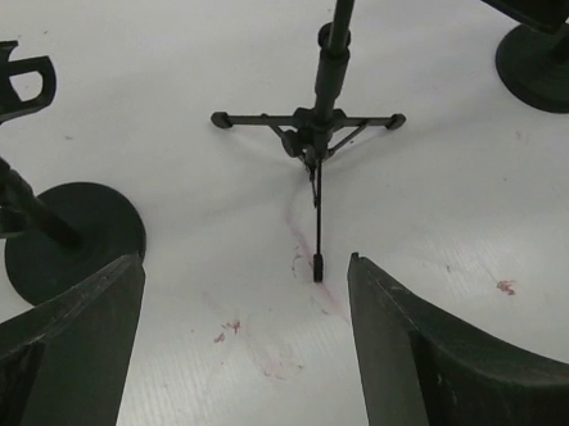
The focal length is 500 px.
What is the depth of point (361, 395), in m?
0.385
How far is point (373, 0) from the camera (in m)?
0.545
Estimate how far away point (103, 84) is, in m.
0.496
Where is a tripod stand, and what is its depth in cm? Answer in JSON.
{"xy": [316, 125], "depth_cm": 37.8}
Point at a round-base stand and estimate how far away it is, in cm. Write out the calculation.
Pixel: (41, 268)
Edge pixels: (5, 264), (134, 206)
Span in the image = sqrt((134 - 5)**2 + (264 - 206)**2) = 141 px
Real span ~ 11.3 cm
Distance from the camera = focal length * real span / span in the image = 500 * 11.3 / 141 = 40.1 cm
